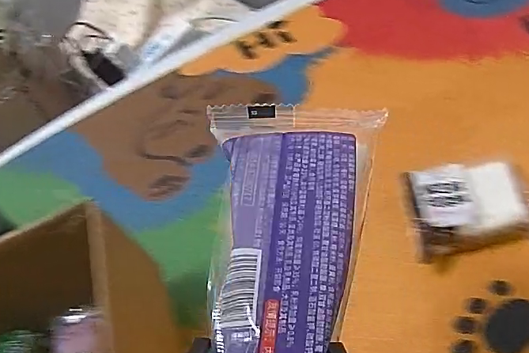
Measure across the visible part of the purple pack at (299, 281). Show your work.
Physical span ≈ 3.5 cm
Opposite edges: (211, 277), (348, 284)
Span in pixels = sqrt((348 - 211)^2 + (284 - 277)^2) = 137 px
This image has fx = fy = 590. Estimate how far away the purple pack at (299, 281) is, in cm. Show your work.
Depth = focal length * physical span / span in pixels = 590 * 3.5 / 137 = 15.1 cm
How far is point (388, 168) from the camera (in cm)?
41.3
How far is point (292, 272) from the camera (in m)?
0.147
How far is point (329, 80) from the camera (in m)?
0.499
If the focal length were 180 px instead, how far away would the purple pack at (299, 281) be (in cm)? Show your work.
Depth = focal length * physical span / span in pixels = 180 * 3.5 / 137 = 4.6 cm
